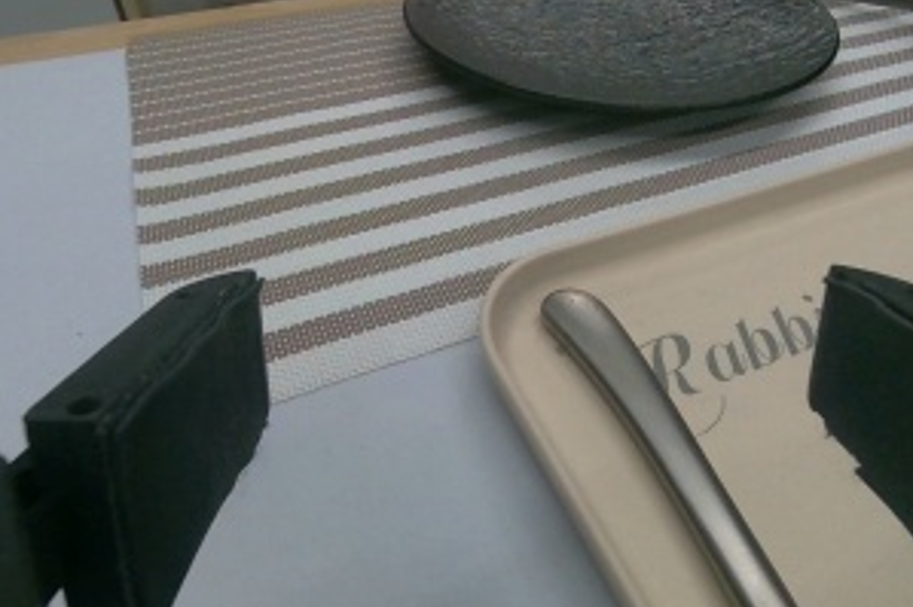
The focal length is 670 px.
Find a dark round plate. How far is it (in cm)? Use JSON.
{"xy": [606, 25], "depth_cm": 34.0}
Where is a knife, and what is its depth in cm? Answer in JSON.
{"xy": [584, 327], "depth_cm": 18.8}
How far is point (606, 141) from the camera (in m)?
0.274
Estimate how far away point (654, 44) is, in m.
0.325
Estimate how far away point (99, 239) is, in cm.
22.6
